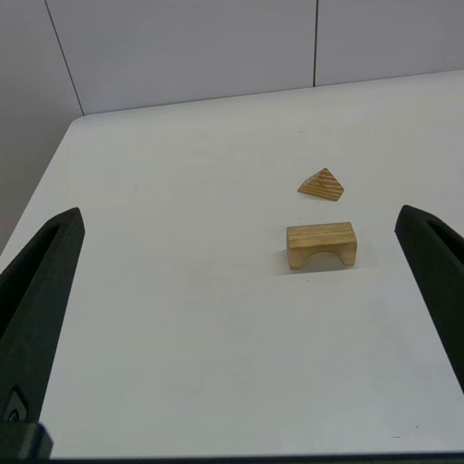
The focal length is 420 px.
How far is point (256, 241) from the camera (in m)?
0.43
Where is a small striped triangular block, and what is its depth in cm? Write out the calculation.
Location: (321, 185)
Edges: (307, 178), (343, 188)
Apparent size = √((343 - 307)² + (188 - 178)²) = 37 px
Actual size ≈ 4.1 cm
Depth = focal length · actual size / apparent size = 420 · 4.1 / 37 = 46.5 cm
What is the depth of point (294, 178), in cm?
50.7
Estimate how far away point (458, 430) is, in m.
0.27
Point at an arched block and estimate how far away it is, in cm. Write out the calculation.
Location: (321, 245)
Edges: (286, 248), (357, 243)
Apparent size = √((357 - 286)² + (248 - 243)²) = 71 px
Actual size ≈ 6.3 cm
Depth = focal length · actual size / apparent size = 420 · 6.3 / 71 = 37.3 cm
